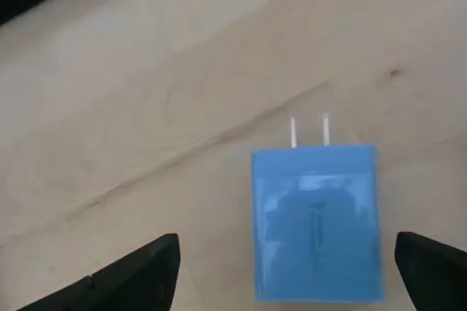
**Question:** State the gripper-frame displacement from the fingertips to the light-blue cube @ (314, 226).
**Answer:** right by 0.4 inches / up by 0.1 inches / forward by 0.3 inches

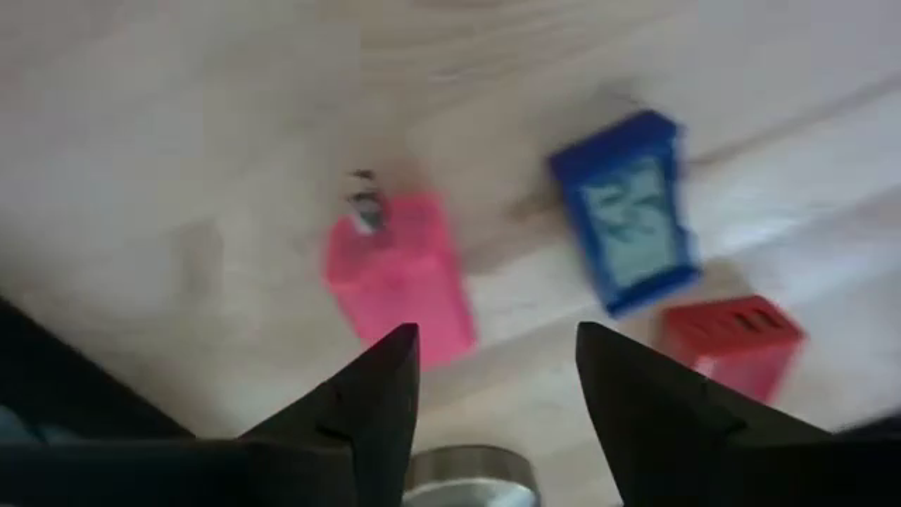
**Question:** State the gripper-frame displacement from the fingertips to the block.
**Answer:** left by 1.0 inches / up by 0.4 inches / forward by 0.7 inches

